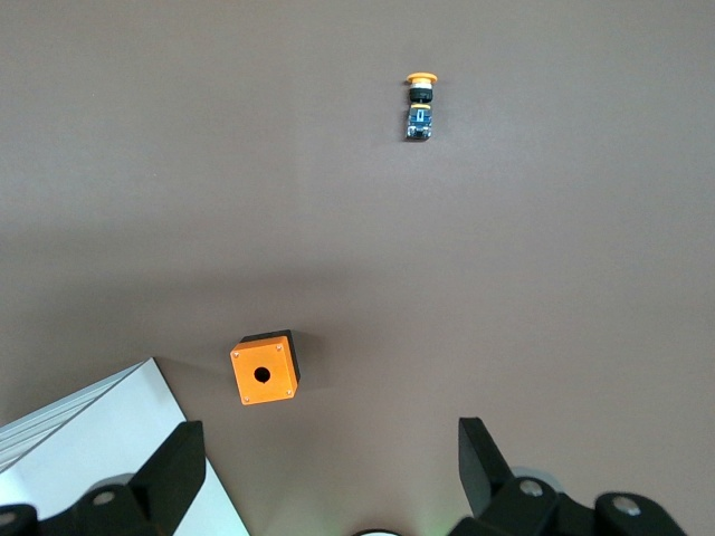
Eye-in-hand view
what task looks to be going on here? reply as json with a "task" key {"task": "possibly picking up or assembling the separate parts of a push button"}
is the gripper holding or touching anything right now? no, nothing
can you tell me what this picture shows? an open black gripper is over a plain greyish surface with an orange and black box that has a round hole, a small part with a yellow-orange top and blue base, and a white stack at the lower left.
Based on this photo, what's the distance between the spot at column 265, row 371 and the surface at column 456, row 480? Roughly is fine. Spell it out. Thirty-five centimetres
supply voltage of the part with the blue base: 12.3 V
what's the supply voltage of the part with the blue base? 12.3 V
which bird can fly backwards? the hummingbird
